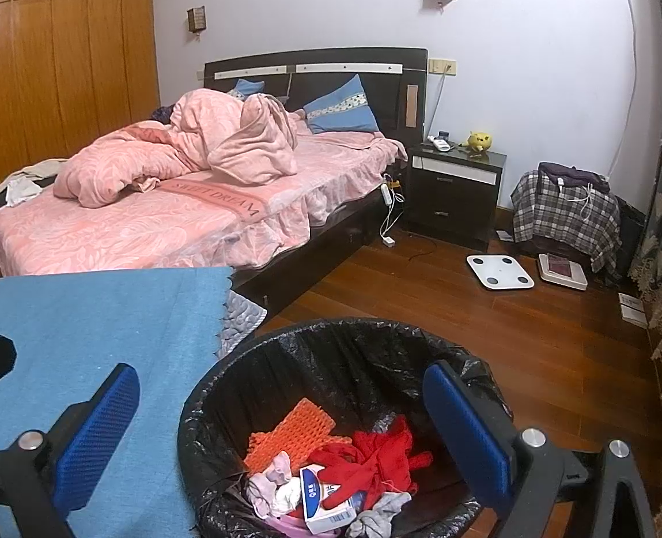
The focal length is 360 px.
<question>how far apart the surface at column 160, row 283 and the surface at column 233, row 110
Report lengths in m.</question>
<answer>approximately 1.07 metres</answer>
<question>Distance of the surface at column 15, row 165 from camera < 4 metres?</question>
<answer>yes</answer>
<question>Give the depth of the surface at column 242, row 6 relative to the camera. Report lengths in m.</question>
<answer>approximately 2.22 metres</answer>
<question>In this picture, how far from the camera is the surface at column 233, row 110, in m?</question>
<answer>approximately 1.37 metres</answer>
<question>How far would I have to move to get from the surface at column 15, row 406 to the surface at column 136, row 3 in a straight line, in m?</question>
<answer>approximately 3.96 metres</answer>
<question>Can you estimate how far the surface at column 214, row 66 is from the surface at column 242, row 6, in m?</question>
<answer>approximately 0.63 metres</answer>
